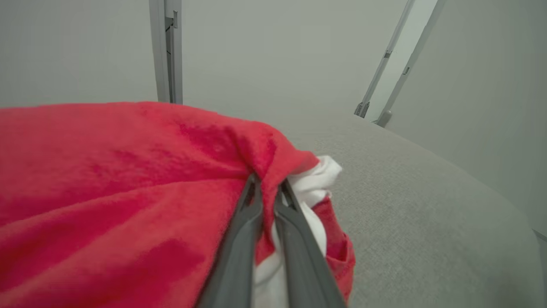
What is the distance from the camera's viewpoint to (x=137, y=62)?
457 mm

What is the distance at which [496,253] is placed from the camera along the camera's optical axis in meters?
0.25

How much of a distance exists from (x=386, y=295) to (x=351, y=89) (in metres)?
1.01

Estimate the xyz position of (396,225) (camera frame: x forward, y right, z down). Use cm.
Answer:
(25.1, 14.4, 8.4)

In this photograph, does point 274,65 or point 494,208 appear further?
point 274,65

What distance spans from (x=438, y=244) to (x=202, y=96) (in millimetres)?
601

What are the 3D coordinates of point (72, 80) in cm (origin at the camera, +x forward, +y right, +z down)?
(40.0, -39.5, -14.5)

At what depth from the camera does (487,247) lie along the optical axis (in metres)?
0.26

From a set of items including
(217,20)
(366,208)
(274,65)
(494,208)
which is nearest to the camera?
(366,208)

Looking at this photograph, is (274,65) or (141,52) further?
(274,65)

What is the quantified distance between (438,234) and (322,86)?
2.465 ft

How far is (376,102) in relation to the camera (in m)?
1.14

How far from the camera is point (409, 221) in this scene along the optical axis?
264 mm

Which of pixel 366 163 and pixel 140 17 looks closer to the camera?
pixel 366 163

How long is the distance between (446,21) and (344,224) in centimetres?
90.0

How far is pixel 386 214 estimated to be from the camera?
0.865ft

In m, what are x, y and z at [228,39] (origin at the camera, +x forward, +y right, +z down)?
(0.562, -0.119, -0.307)

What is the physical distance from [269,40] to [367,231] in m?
0.60

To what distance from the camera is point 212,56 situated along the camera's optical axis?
1.844ft

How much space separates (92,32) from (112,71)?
0.08m

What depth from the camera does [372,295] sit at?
6.96 inches

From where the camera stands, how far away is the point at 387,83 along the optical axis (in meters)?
1.08

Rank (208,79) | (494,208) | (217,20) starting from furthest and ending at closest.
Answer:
(208,79) → (217,20) → (494,208)
